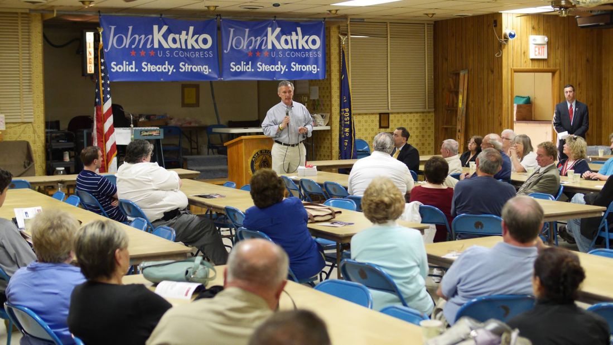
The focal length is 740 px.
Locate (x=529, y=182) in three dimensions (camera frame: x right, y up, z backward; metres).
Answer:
(2.15, -0.10, -7.11)

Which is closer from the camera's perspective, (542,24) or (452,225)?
(452,225)

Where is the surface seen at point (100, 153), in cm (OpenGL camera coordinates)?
(-195, 18, -696)

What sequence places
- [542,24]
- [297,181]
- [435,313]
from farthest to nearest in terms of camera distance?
[542,24], [297,181], [435,313]

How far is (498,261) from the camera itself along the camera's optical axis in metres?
3.23

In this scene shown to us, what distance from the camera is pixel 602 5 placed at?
1130 centimetres

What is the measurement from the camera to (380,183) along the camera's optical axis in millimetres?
4062

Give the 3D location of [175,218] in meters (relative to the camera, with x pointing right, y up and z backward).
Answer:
(-1.13, -0.40, -6.40)

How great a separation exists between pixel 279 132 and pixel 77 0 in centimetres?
332

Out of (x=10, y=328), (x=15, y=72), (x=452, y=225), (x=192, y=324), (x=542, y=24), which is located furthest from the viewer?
(x=542, y=24)

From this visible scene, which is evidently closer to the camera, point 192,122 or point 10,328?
point 10,328

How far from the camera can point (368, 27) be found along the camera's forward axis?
13.4 metres

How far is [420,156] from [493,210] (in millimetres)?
6850

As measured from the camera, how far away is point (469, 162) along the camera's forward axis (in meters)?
8.93

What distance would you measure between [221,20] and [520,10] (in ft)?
16.8

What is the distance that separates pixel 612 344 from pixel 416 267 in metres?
1.01

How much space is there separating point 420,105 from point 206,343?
1253 cm

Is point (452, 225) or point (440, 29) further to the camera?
point (440, 29)

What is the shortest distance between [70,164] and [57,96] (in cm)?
366

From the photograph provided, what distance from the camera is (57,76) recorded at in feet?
49.0

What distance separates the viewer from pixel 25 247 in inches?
170

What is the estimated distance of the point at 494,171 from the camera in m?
5.54

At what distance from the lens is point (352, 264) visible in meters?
3.69
